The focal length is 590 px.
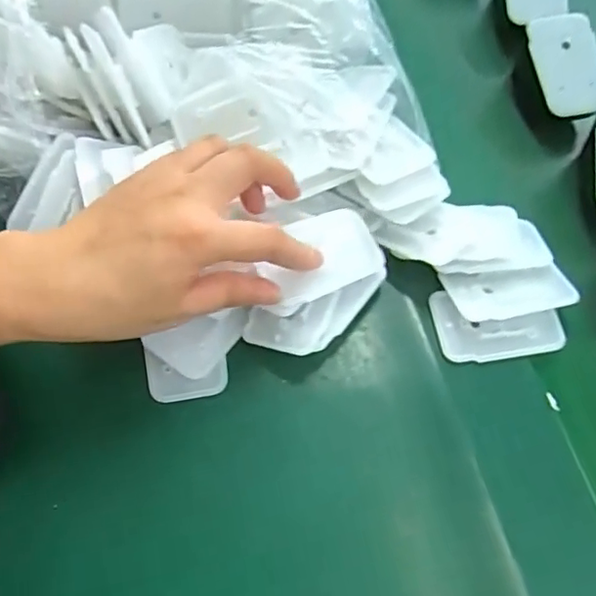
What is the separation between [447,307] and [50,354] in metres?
0.216

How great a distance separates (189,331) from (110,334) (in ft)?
0.185

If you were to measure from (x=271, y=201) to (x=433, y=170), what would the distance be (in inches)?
3.60

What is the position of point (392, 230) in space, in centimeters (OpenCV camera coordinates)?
(5.3, -3.8, 33.8)

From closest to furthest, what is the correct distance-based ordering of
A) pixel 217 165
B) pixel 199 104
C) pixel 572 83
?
1. pixel 217 165
2. pixel 199 104
3. pixel 572 83

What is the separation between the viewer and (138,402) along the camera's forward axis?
0.306m

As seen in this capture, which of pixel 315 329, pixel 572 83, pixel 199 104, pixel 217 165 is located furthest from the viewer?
pixel 572 83

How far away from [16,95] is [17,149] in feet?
0.110

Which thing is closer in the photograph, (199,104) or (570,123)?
(199,104)

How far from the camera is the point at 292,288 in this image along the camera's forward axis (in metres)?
0.305

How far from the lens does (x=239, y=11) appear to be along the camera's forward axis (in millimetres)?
344

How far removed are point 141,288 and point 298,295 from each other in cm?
8.8

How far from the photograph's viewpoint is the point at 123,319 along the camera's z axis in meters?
0.257

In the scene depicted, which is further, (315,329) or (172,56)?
(172,56)

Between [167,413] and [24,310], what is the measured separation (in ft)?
0.323

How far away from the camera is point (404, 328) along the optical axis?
1.083 ft

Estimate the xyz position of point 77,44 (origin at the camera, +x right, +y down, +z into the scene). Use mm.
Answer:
(-125, -143, 331)

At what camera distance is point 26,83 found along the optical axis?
32.5 cm

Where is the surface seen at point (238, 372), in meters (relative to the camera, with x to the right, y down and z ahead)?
(-0.032, 0.041, 0.316)

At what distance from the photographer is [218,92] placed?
1.119 feet

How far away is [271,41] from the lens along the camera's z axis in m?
0.336

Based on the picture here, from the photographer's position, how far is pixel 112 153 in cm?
33.1

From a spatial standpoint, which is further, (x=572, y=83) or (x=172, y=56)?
(x=572, y=83)
